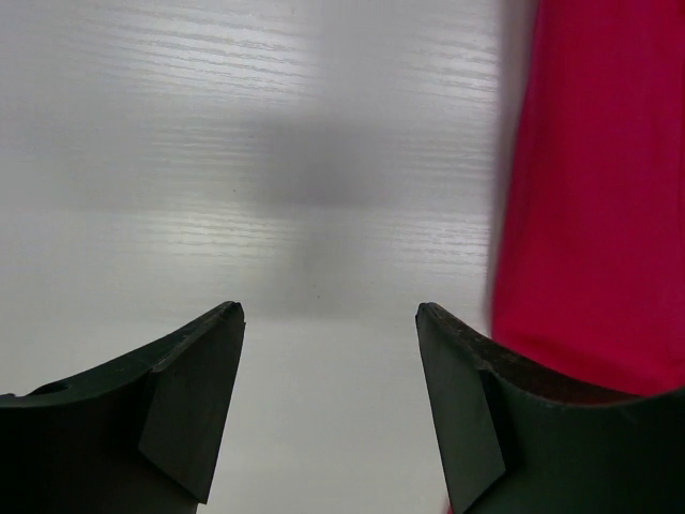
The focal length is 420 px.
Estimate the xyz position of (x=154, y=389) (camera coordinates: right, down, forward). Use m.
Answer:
(-0.037, 0.025, 0.081)

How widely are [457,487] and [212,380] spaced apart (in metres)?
0.069

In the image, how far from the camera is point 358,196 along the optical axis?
183 mm

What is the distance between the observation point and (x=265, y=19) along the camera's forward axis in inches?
5.93

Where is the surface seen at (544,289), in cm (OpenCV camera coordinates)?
(9.3, 1.2, 19.6)

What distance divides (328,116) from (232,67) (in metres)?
0.040

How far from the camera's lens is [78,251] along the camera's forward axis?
0.626ft

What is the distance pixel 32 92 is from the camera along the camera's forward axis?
6.28 inches

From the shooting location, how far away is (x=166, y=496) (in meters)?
0.087

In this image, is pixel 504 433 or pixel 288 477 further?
pixel 288 477

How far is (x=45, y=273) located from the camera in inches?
7.70

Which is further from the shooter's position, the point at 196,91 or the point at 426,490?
the point at 426,490

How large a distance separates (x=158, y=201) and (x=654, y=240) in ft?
0.722

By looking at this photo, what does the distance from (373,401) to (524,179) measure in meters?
0.143

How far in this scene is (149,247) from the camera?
191 millimetres

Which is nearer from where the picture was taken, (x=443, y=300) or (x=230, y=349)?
(x=230, y=349)

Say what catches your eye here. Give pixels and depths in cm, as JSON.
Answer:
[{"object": "red t-shirt", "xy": [589, 193], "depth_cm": 17.5}]

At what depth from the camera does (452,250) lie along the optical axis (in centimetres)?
19.6
